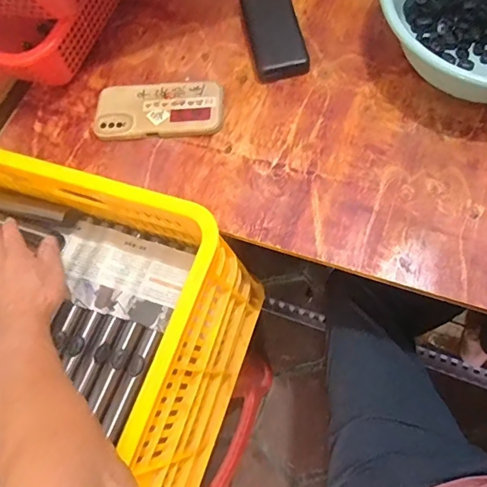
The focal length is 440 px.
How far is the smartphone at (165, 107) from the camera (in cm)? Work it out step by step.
Edges: (94, 114), (223, 107)
True size across the view: about 17.1 cm
Size in pixels = sqrt((223 - 94)^2 + (114 - 107)^2) = 129 px
Distance from the camera = focal length * true size / size in pixels = 440 * 17.1 / 129 = 58.3 cm
